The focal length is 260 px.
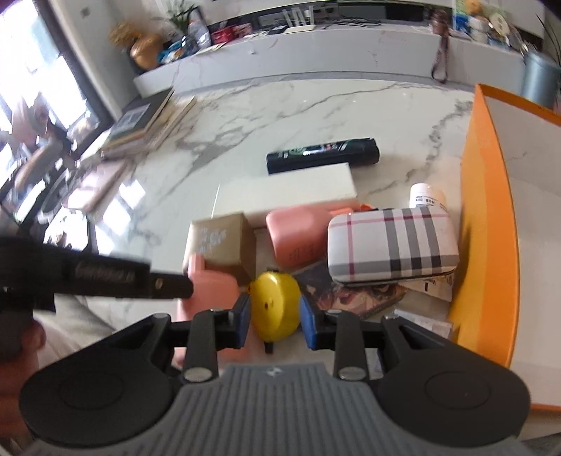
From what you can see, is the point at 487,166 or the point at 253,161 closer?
the point at 487,166

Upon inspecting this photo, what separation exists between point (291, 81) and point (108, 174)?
1.442ft

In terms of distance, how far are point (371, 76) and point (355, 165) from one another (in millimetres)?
1426

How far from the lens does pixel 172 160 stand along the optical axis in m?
0.425

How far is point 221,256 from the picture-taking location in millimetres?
219

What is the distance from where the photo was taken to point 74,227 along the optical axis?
15.53 inches

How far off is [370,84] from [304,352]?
0.486 m

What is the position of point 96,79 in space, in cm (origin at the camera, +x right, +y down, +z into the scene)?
(-166.4, -144.5, 167.6)

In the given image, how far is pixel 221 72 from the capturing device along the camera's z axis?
166.5 cm

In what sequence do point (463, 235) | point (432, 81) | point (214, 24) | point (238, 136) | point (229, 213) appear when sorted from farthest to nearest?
1. point (214, 24)
2. point (432, 81)
3. point (238, 136)
4. point (229, 213)
5. point (463, 235)

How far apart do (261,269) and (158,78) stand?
234.7 cm

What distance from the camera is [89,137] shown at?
6.301 ft

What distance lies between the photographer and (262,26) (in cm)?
147.0

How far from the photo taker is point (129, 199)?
0.392m

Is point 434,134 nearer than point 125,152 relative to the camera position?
Yes

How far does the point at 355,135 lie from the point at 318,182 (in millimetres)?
136

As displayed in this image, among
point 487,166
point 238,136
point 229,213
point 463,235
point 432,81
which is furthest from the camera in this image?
point 432,81

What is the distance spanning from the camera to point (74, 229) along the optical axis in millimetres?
391

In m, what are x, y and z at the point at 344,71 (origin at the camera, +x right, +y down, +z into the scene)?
(0.430, -1.041, 1.393)

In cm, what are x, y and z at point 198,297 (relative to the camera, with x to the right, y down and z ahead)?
(-5.7, 4.6, 18.5)

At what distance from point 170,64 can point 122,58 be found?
69.0cm

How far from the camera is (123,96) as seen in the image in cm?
198.4
